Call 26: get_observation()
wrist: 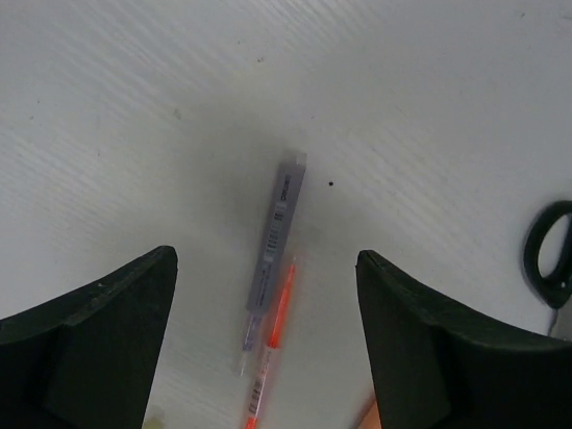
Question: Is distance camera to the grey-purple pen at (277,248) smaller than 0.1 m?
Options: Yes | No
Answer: No

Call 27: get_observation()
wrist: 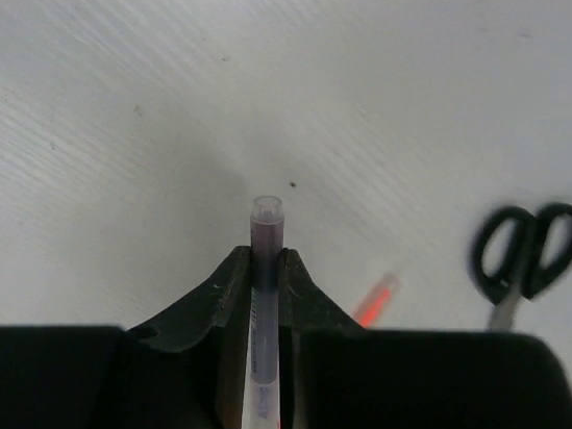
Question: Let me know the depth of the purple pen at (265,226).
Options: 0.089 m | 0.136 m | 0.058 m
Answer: 0.136 m

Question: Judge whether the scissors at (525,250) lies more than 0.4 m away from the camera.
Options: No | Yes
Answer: No

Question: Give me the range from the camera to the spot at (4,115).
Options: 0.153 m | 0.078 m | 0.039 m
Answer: 0.153 m

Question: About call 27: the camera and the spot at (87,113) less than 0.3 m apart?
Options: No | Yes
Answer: Yes

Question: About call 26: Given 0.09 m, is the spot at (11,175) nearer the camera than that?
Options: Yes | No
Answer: No

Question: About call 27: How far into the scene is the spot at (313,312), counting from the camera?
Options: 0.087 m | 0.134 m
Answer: 0.087 m

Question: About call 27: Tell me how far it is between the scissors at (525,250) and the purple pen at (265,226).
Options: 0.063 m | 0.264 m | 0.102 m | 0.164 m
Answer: 0.164 m

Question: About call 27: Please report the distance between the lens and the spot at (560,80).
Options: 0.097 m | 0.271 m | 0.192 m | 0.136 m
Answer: 0.192 m

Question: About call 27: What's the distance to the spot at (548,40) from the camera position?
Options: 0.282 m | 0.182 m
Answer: 0.182 m

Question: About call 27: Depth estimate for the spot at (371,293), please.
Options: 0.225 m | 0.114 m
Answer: 0.225 m

